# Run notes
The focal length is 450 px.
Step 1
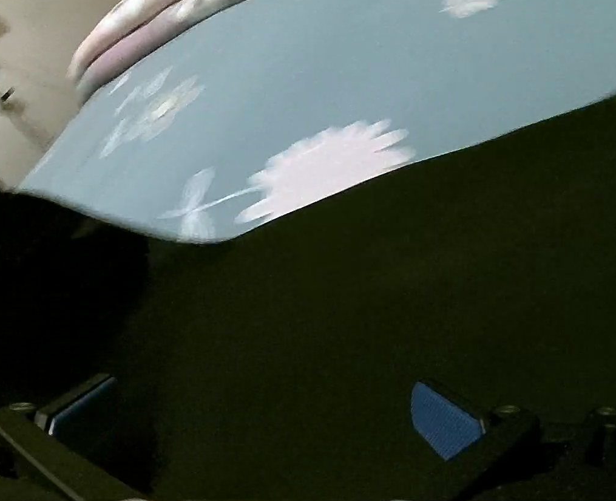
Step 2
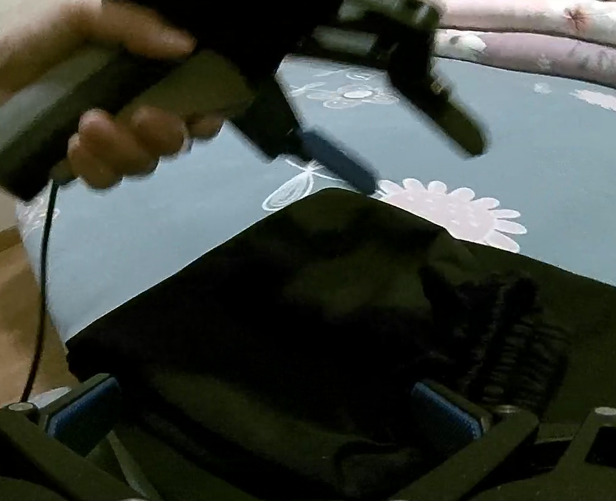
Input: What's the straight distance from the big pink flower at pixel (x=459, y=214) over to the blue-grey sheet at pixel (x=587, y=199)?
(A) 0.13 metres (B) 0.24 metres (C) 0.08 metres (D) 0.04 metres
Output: (A)
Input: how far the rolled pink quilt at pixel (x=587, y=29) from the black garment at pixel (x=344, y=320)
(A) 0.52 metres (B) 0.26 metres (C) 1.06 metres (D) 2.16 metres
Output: (C)
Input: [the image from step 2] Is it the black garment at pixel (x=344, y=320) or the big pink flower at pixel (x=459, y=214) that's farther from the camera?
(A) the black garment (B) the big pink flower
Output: (B)
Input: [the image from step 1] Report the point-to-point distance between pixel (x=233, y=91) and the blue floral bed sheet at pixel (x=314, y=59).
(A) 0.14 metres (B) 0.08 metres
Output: (A)
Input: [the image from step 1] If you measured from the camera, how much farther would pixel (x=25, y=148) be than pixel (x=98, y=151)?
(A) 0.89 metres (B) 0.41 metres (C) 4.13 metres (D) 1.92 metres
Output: (A)
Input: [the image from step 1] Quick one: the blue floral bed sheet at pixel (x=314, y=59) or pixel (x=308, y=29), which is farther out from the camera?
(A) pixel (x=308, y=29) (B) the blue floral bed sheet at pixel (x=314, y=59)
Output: (A)
